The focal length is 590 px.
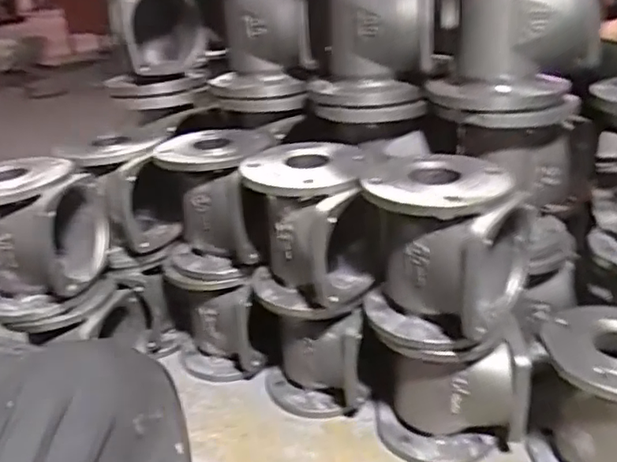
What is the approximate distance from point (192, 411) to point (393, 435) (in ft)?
1.067

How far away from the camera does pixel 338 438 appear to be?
878 mm

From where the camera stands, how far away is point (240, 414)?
3.054ft

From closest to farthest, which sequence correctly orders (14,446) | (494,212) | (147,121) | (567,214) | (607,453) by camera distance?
(14,446)
(494,212)
(607,453)
(567,214)
(147,121)

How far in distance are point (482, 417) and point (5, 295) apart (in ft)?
2.331

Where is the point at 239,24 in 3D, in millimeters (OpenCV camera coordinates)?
(-107, -320, 911)

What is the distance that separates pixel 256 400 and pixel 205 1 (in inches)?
26.53

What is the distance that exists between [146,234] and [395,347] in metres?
0.483

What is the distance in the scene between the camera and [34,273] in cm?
83.5

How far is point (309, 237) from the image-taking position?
75.0cm

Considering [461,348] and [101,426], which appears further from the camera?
[461,348]

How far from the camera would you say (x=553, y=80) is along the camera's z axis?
80.1cm

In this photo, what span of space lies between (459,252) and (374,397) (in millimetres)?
366

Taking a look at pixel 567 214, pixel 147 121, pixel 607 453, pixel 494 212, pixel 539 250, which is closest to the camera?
pixel 494 212

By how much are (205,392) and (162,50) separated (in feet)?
2.174

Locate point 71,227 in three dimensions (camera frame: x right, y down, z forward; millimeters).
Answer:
(-377, -6, 938)

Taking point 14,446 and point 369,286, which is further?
point 369,286

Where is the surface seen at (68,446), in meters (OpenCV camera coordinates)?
(-0.128, 0.115, 0.314)

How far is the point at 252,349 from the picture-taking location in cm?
98.5

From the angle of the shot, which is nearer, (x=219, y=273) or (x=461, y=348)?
(x=461, y=348)

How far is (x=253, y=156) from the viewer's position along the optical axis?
0.846 m

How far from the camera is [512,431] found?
0.787 m

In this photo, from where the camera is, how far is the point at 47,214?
0.776m
